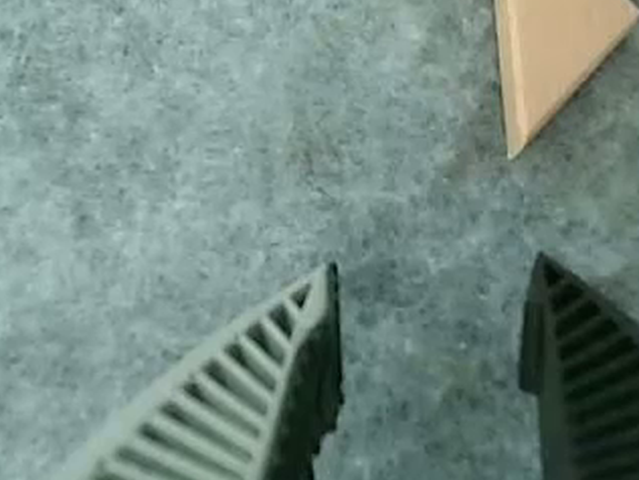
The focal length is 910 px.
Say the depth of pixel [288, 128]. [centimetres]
Approx. 15.5 cm
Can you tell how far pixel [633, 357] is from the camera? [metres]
Approx. 0.107 m
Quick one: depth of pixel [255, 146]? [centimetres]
Approx. 15.4 cm
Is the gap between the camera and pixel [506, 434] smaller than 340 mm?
Yes
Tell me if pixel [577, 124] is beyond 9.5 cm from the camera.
Yes
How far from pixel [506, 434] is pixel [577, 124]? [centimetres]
Approx. 5.3 cm
